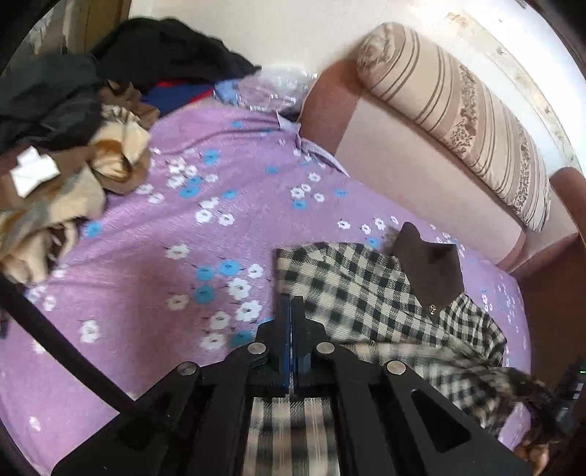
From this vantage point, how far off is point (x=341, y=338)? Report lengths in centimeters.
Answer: 22.0 cm
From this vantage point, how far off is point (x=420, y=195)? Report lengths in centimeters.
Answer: 45.1 cm
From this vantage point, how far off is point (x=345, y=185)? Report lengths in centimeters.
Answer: 42.5 cm
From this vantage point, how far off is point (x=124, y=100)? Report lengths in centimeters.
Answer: 25.2 cm
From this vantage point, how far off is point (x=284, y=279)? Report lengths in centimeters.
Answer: 24.9 cm
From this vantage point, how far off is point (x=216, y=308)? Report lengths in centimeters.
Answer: 21.8 cm
